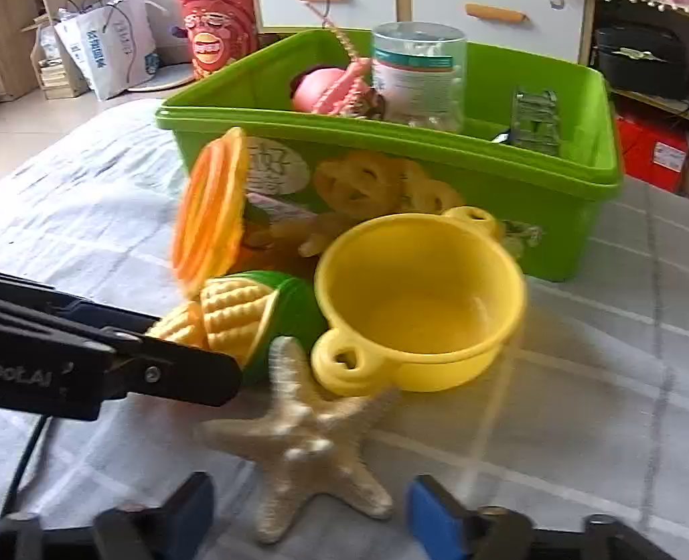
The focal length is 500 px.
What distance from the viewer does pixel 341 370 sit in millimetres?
160

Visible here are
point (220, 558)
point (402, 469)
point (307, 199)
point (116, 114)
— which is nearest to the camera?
point (220, 558)

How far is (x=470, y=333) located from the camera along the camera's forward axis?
205 mm

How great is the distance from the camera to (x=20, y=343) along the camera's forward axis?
0.10m

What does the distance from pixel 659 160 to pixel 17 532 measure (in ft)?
3.75

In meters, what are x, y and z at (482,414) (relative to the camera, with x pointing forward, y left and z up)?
(0.178, -0.052, -0.049)

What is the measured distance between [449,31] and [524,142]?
0.405ft

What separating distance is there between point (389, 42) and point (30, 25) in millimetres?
2275

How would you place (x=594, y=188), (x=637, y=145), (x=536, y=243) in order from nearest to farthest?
(x=594, y=188) → (x=536, y=243) → (x=637, y=145)

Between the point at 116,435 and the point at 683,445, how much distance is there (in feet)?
0.76

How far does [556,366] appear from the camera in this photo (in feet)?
0.63

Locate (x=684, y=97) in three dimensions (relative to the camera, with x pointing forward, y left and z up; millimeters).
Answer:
(767, -663, 390)

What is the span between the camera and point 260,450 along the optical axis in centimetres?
15.2

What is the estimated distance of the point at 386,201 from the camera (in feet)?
0.81

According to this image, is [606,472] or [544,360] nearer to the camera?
[606,472]

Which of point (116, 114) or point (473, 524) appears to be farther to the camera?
point (116, 114)

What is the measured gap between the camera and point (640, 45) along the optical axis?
0.75m

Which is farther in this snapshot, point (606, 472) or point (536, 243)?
point (536, 243)

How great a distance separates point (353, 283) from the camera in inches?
8.19

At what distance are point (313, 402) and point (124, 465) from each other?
79mm

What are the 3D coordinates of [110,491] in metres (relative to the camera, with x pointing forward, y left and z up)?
(0.157, 0.087, -0.076)

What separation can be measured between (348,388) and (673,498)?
0.13 meters

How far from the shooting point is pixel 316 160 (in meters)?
0.25
